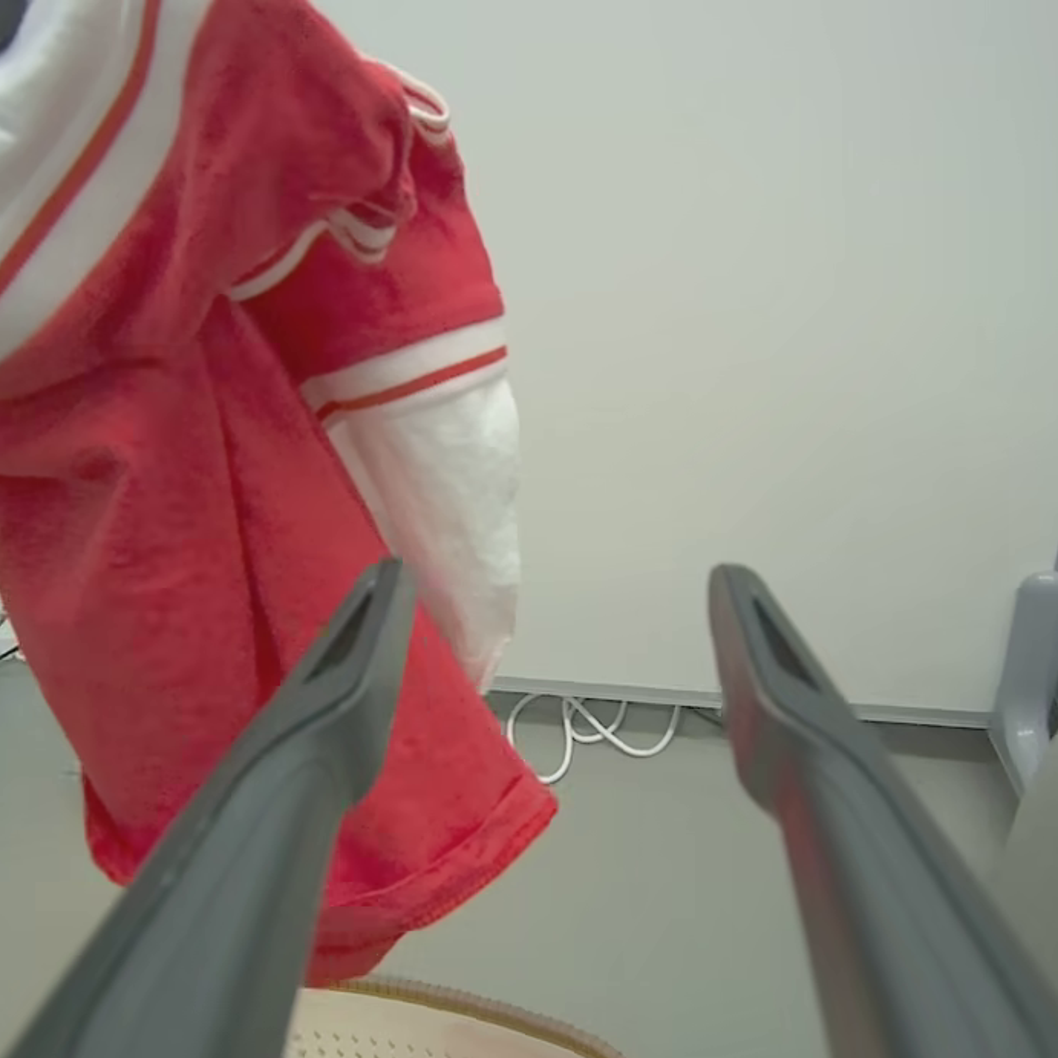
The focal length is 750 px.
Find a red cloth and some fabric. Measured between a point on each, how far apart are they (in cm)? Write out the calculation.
Red cloth: pixel (182, 541), depth ≈ 16.1 cm
Fabric: pixel (5, 247), depth ≈ 13.2 cm
Difference in the image plane ≈ 5.6 cm
Depth difference = 16.1 − 13.2 = 2.9 cm
Total distance = √(difference in the image plane² + depth difference²) = √(5.6² + 2.9²) = 6.3 cm
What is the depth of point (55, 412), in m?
0.154
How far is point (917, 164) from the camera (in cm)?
56.3
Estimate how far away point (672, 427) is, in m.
0.697
